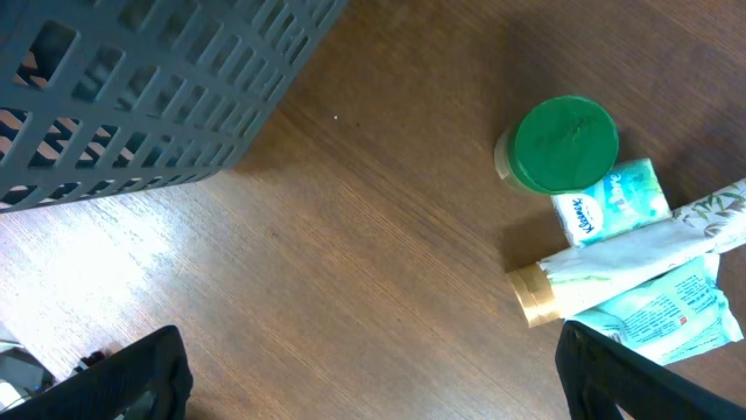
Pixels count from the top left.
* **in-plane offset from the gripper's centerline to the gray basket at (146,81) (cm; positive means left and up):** [11.5, 4.8]
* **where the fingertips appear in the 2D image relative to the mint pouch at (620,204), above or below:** below
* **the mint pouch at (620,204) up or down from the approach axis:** down
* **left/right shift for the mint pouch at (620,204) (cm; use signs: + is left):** -19.4
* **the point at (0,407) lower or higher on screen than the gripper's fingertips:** lower
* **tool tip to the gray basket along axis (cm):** 12.7
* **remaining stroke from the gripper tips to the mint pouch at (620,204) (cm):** 19.8
